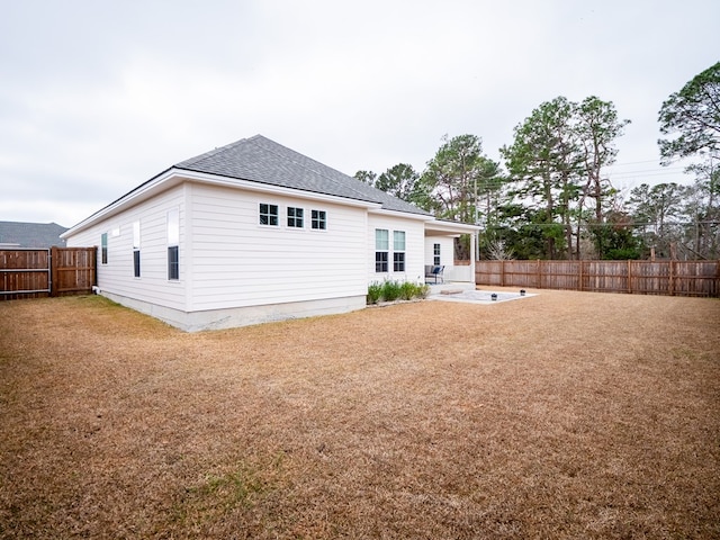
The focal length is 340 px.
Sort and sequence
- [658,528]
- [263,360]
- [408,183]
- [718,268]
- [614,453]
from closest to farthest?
[658,528]
[614,453]
[263,360]
[718,268]
[408,183]

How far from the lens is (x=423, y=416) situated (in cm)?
313

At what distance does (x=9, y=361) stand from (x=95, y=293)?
10.9m

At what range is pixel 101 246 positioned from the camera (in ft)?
43.1

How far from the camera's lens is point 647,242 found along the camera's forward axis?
24297 mm

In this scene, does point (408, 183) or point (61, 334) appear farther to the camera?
point (408, 183)

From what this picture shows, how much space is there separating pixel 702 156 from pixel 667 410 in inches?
861

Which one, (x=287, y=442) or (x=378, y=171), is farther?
(x=378, y=171)

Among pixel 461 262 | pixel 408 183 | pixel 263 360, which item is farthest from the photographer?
pixel 408 183

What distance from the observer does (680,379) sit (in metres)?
4.15

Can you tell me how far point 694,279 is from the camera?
14.3 meters

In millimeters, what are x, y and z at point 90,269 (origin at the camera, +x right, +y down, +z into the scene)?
(-11192, -23, 13969)

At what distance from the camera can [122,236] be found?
10.8m

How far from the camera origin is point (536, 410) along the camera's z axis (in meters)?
3.28

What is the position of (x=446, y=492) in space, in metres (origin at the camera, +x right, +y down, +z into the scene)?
(0.53, 1.37, 2.07)

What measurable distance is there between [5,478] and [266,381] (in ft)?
7.32

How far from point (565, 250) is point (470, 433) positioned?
88.9 feet

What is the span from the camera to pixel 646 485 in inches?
83.4

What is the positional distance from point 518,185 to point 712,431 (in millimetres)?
27147

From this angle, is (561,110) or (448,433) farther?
(561,110)

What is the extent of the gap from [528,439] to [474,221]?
27213 mm

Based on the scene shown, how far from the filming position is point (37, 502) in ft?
6.50

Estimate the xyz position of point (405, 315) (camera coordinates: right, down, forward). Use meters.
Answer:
(1.23, 1.23, 9.05)
